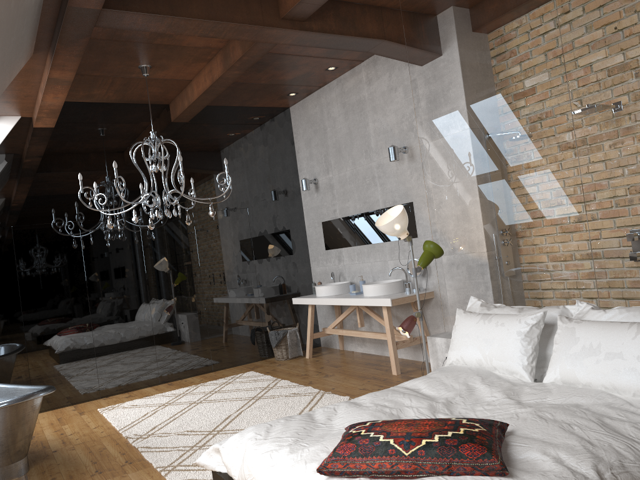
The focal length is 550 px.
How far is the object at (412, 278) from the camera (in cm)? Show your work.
Opposite edges: (421, 268), (410, 292)
Actual size ≈ 27.0 cm
Size in the image = √((421 − 410)² + (292 − 268)²) = 26 px
Depth = focal length × actual size / size in the image = 550 × 27.0 / 26 = 571.2 cm
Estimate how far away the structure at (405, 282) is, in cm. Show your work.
Opposite edges: (390, 270), (410, 292)
Actual size ≈ 31.4 cm
Size in the image = √((410 − 390)² + (292 − 270)²) = 30 px
Depth = focal length × actual size / size in the image = 550 × 31.4 / 30 = 575.7 cm
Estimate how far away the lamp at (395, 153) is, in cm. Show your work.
Opposite edges: (388, 151), (408, 151)
Actual size ≈ 20.6 cm
Size in the image = 408 − 388 = 20 px
Depth = focal length × actual size / size in the image = 550 × 20.6 / 20 = 566.5 cm
